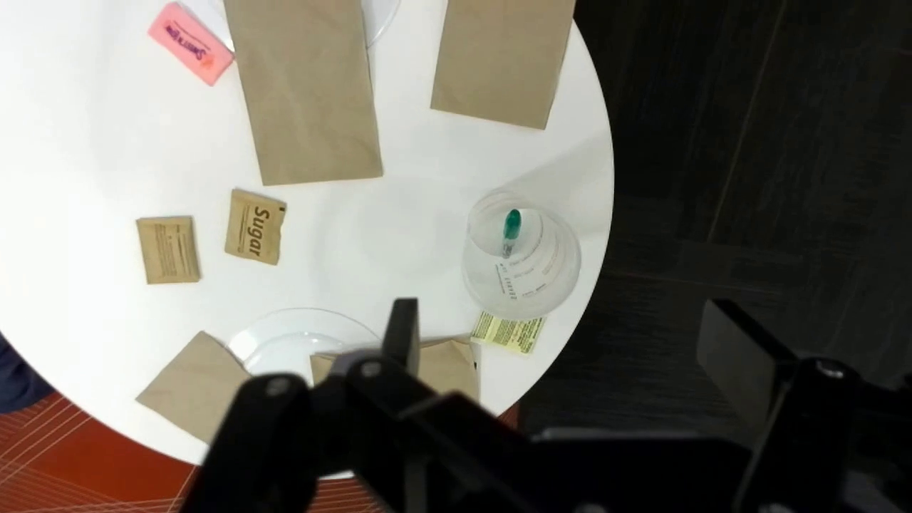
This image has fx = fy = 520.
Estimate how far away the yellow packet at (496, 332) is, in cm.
54.4
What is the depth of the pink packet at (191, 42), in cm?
42.1
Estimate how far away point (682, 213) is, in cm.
130.0
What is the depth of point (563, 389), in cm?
145.0
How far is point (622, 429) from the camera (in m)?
1.502
